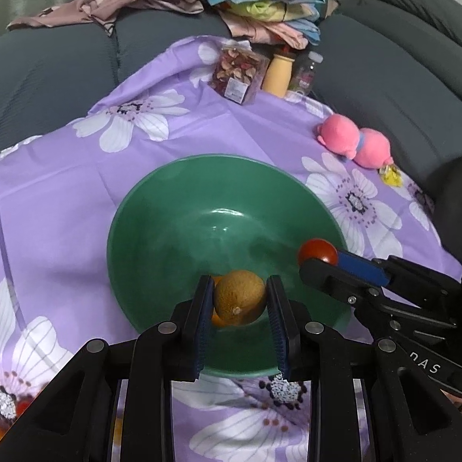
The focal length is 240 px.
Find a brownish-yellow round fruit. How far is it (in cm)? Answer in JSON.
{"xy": [239, 298], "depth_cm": 10.8}
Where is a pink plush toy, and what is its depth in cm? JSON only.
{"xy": [356, 142], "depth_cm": 45.2}
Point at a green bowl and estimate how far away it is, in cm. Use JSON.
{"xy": [164, 233], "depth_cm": 24.5}
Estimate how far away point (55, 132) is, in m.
0.317
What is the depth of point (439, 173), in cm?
47.0
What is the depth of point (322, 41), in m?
0.553
